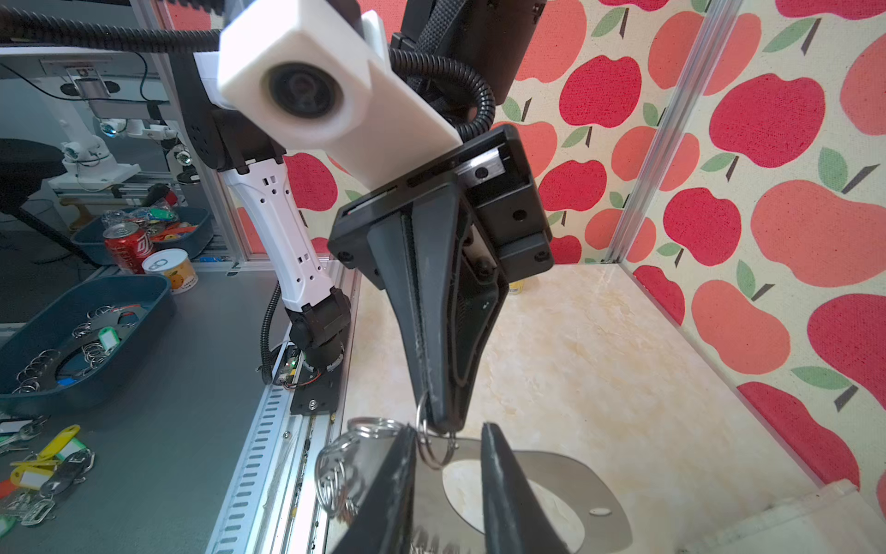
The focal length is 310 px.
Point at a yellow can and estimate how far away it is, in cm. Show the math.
Location: (167, 262)
Edge pixels: (160, 250), (179, 293)
Size in the image = √((179 - 160)² + (293 - 250)²) = 47 px
Real size ≈ 9.6 cm
Depth = focal length × real size / size in the image = 310 × 9.6 / 47 = 63.3 cm
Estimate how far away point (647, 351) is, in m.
0.638
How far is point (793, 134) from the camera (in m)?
0.521
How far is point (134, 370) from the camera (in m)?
0.517
